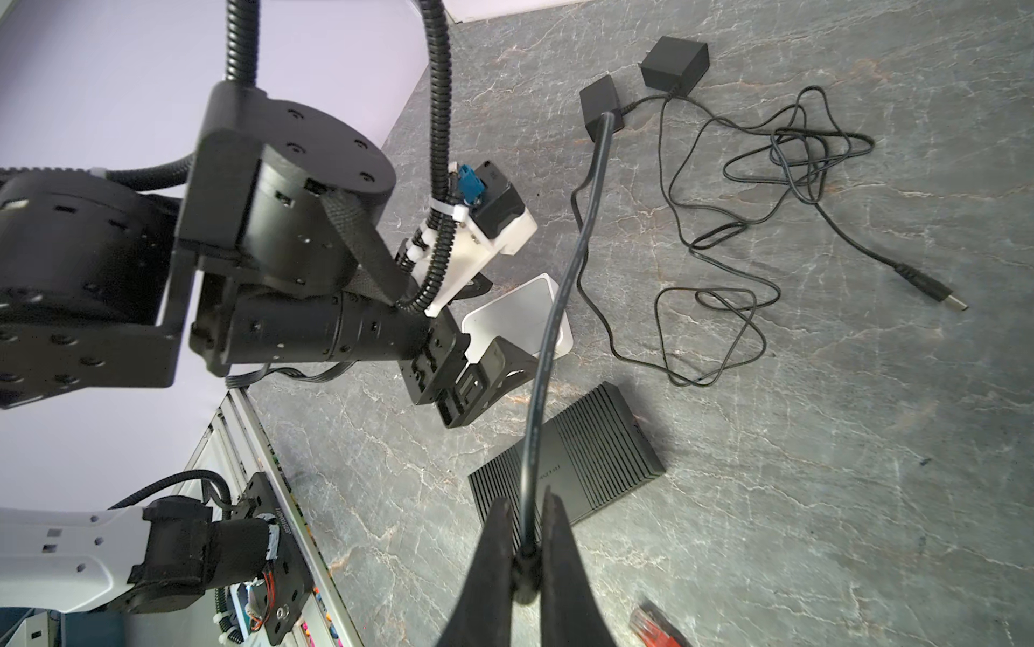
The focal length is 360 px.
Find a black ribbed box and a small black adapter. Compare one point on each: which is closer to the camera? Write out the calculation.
Black ribbed box: pixel (598, 459), depth ≈ 25.9 cm
Small black adapter: pixel (676, 61), depth ≈ 33.1 cm
Compare the depths: 25.9 < 33.1
Closer: black ribbed box
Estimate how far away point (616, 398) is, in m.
0.263
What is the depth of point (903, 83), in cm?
25.3
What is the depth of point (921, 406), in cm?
19.9
